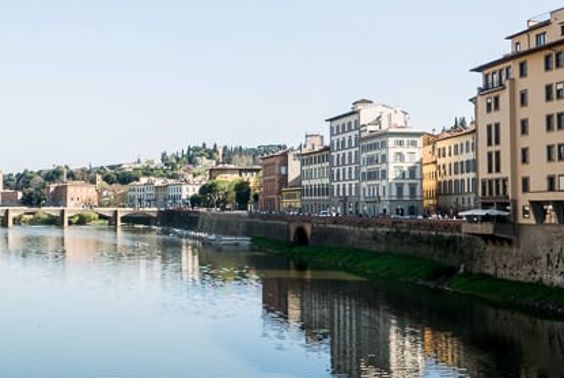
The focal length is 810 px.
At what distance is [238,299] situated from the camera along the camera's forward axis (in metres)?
66.2

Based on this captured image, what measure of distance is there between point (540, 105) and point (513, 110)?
3482 millimetres

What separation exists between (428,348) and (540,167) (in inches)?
1061

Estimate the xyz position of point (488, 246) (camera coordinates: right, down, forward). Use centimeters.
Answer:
(1668, 462, 6762)

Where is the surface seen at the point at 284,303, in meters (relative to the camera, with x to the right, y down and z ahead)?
(0.14, 8.84, 63.62)

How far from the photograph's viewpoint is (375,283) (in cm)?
7532

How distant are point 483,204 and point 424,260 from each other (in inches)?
314

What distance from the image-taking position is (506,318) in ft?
179

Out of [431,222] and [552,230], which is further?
[431,222]

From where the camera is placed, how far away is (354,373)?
38.8 metres

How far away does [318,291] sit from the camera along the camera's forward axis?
233ft

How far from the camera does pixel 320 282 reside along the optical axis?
78.3 meters

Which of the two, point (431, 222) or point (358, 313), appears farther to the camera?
point (431, 222)

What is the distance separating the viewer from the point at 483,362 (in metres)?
41.3

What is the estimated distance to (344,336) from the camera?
48.9 m

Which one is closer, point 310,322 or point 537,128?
point 310,322

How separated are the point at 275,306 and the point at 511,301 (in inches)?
672

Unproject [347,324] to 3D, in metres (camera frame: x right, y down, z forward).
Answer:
(4.14, 8.67, 53.33)

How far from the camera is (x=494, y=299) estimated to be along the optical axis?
61.3 metres

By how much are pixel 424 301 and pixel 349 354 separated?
2119cm

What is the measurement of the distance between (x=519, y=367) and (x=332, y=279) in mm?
41030
